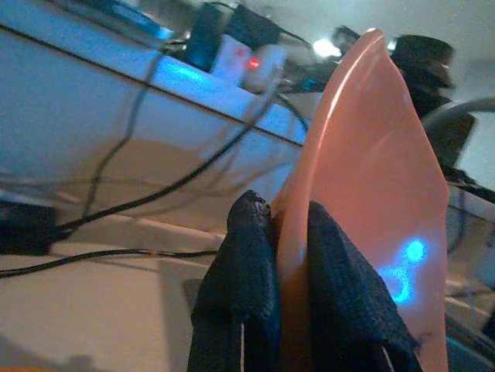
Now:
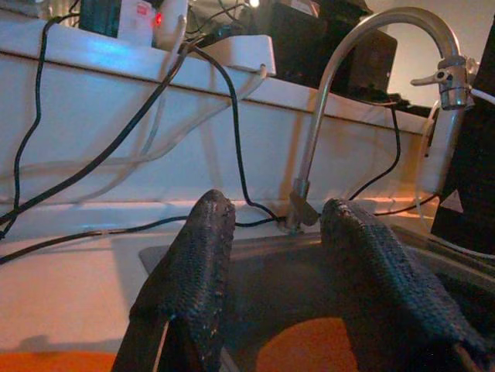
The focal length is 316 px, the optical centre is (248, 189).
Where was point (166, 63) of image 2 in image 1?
[254, 106]
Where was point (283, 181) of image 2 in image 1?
hidden
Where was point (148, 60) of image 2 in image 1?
[237, 100]
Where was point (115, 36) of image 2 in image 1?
[209, 71]
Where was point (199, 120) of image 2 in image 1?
[267, 163]
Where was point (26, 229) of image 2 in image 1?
[85, 234]
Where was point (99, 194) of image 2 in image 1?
[158, 213]
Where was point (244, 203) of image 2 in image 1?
hidden
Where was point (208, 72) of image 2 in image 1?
[289, 121]
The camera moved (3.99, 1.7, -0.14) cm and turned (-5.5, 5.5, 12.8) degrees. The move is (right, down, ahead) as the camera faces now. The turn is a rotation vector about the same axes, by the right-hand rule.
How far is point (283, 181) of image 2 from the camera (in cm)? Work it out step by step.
In image 1: hidden, so can't triangulate
Depth by eye ≈ 55.9 cm
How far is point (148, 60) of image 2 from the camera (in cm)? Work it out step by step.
In image 1: (237, 100)
Lens distortion: small
Corrected for the turn = (237, 100) rotated by (5.5, -5.5, -12.8) degrees = (182, 74)
Parallax in x = 182 − 148 = 34 px
Pixels from centre = 182 − 248 = -66 px
Depth = (focal length × move right − pixels from centre × move ahead) / parallax = (316 × 3.99 − (-66) × (-0.14)) / 34 = (1260.84 − 9.24) / 34 = 1251.6 / 34 = 36.8 cm
